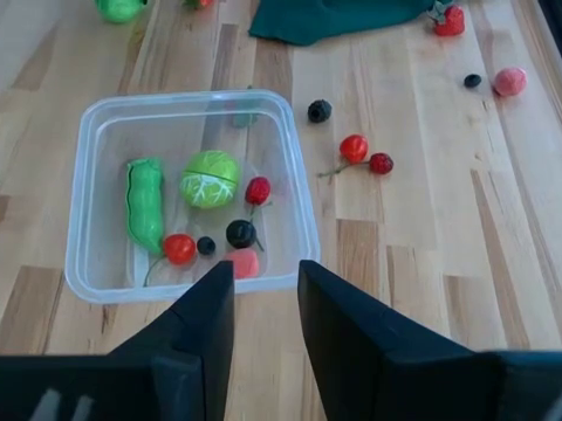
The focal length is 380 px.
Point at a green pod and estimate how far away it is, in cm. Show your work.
Position in the image: (144, 205)
Opposite edges: (143, 158), (146, 249)
Size in pixels = sqrt((146 - 143)^2 + (249 - 158)^2) = 91 px
True size: about 8.0 cm
Distance from the camera = focal length * true size / size in pixels = 380 * 8.0 / 91 = 33.4 cm
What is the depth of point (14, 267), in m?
0.313
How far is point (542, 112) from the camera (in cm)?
40.6
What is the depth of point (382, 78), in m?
0.421
